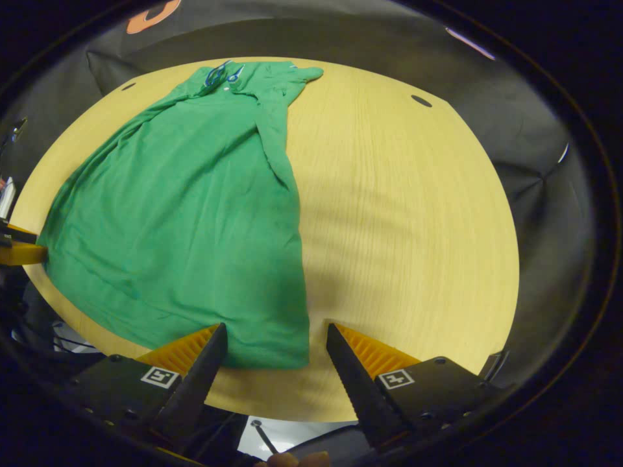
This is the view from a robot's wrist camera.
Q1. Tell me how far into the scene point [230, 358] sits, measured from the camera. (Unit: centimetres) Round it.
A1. 12 cm

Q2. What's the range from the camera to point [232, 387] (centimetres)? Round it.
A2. 11 cm

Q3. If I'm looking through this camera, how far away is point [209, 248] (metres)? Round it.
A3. 0.14 m

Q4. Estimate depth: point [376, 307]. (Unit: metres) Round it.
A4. 0.15 m

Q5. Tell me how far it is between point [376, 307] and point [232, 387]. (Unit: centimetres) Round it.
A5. 14 cm

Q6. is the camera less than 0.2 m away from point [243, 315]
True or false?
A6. True

